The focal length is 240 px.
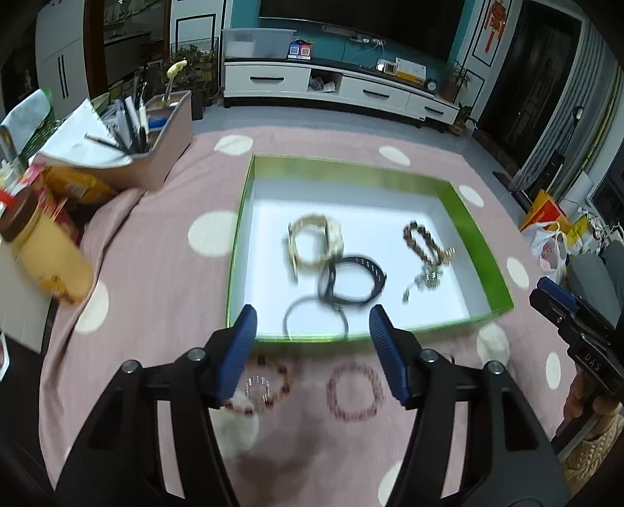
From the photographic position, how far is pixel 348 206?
1.074 feet

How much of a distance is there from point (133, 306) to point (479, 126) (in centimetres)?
324.6

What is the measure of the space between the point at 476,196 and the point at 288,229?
43.4 cm

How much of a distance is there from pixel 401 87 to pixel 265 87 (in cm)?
104.6

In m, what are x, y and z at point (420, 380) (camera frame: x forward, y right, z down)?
(0.062, 0.034, 0.042)

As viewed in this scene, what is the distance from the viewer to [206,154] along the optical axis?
0.360 m

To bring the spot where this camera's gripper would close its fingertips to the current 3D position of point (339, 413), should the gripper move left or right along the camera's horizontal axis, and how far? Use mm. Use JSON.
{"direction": "right", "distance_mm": 24}

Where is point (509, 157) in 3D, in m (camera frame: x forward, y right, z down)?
(1.766, 2.104, -0.954)

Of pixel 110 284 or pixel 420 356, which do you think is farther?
pixel 110 284

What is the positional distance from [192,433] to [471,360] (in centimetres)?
29.4

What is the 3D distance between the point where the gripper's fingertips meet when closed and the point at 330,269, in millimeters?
98

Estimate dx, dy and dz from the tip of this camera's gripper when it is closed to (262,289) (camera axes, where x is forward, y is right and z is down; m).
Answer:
(0.103, -0.049, 0.008)

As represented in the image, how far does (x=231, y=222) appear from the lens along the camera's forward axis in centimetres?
28.2

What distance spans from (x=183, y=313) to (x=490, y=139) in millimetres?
3104

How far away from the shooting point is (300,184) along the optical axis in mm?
291

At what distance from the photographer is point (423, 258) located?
0.290 metres

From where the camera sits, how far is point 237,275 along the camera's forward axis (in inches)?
7.26

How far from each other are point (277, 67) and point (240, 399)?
1.745 metres

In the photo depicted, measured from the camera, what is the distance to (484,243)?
0.764ft

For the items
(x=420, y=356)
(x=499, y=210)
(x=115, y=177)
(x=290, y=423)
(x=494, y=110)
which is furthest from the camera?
(x=494, y=110)

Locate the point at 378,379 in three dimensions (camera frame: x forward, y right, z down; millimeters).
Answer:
(195, 62, 124)

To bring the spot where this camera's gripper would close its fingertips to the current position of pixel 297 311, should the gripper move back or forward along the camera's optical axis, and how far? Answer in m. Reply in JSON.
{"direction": "forward", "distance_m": 0.096}

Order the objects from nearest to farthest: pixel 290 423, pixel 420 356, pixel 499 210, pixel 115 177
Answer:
pixel 420 356 < pixel 290 423 < pixel 115 177 < pixel 499 210

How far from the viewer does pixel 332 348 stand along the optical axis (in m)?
0.170

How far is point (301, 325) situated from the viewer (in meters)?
0.218

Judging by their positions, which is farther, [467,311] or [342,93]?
[342,93]
